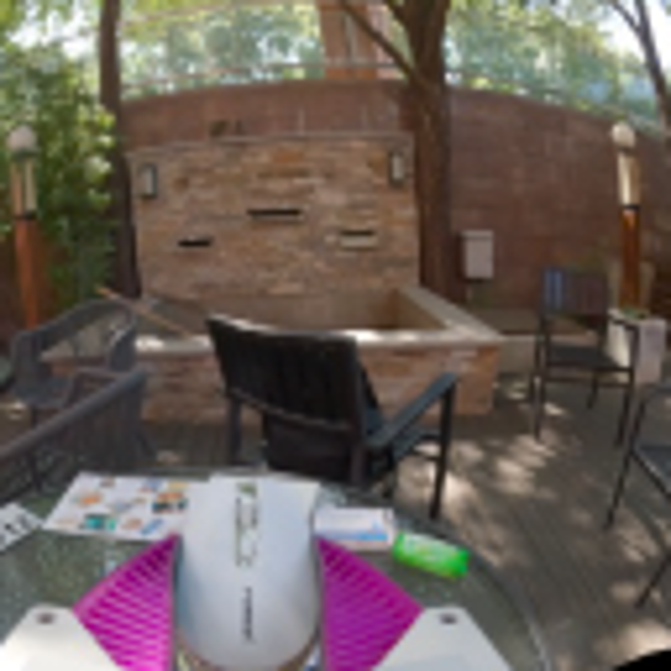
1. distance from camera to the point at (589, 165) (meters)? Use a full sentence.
Judging by eye, the point at (589, 165) is 4.26 m from the camera.
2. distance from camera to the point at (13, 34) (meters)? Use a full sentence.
Judging by eye, the point at (13, 34) is 2.99 m from the camera.
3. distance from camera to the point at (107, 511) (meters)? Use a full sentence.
Judging by eye, the point at (107, 511) is 0.56 m from the camera.
